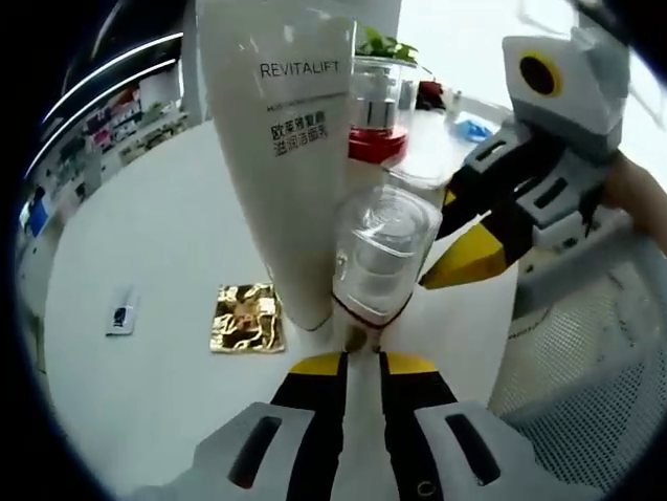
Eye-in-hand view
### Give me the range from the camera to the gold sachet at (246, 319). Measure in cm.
16.3 cm

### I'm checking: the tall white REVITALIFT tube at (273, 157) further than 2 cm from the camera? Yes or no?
Yes

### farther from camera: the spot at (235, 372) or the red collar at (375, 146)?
The spot at (235, 372)

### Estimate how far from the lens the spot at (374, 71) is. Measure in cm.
6.7 cm

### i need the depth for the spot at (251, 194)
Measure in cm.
5.8 cm

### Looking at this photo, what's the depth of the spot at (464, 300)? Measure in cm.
17.1 cm

